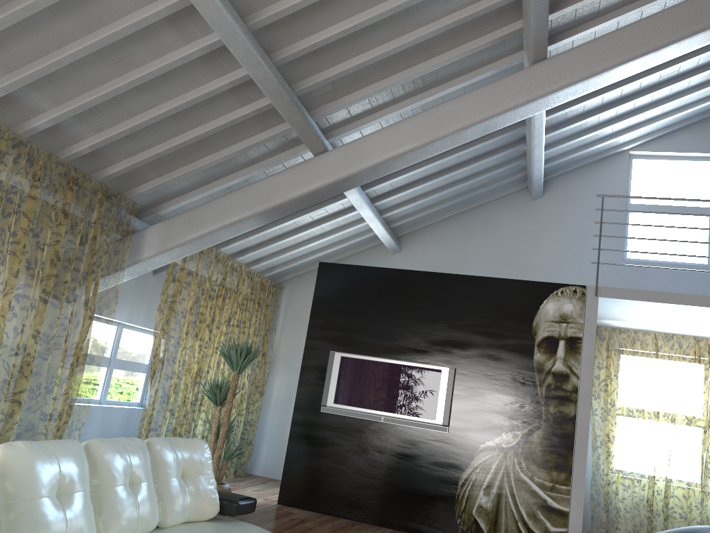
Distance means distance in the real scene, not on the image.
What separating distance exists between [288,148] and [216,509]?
3.40m

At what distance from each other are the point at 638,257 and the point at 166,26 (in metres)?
6.24

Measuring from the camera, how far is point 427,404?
6.15 metres

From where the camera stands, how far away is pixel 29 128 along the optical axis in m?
4.37

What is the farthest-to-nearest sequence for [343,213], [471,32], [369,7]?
[343,213] > [471,32] > [369,7]

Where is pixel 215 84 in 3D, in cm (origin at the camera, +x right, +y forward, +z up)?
(-103, 455, 135)

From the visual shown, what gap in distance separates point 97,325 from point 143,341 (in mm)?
3365

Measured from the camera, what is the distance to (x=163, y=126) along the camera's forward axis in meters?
4.89

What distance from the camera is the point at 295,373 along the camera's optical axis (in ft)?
27.7

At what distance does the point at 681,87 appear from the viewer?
691 cm

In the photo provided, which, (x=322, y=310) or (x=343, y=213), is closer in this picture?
(x=322, y=310)

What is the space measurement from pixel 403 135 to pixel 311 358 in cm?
269

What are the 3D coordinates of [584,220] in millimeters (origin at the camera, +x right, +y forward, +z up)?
(2950, 7891, 592)

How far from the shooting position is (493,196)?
26.9 ft

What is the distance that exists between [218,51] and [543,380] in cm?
415

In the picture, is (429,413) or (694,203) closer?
(429,413)

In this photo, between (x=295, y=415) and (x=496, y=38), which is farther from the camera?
(x=295, y=415)

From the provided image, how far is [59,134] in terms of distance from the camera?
462cm

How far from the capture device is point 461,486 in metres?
5.92

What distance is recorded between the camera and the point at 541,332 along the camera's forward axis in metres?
6.08

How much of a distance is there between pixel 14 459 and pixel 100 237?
859 cm

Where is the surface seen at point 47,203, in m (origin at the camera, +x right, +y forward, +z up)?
(-4.63, 9.26, 0.95)

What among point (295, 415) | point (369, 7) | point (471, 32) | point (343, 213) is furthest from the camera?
point (343, 213)
